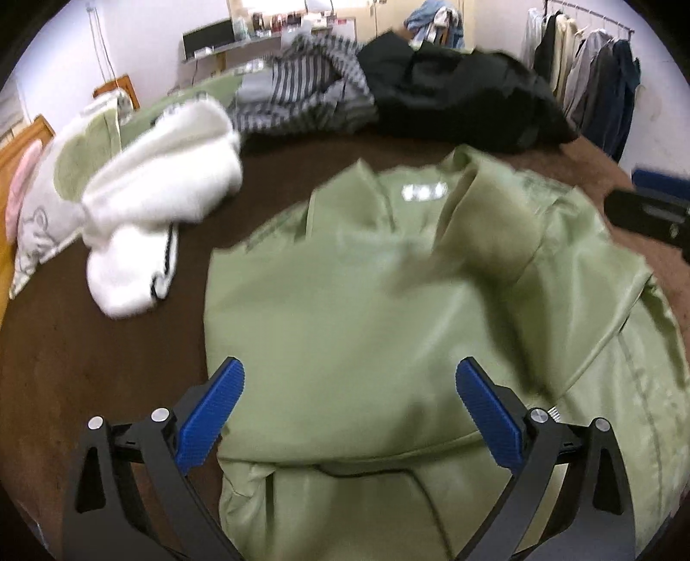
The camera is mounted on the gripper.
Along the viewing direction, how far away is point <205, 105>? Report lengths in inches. About 11.4 inches
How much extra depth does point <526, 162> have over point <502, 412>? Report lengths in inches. About 12.0 inches
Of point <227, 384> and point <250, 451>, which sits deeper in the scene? Point <250, 451>
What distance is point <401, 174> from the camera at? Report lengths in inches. About 13.2 inches
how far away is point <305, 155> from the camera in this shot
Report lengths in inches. About 15.9 inches
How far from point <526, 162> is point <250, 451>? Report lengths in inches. About 22.6 inches
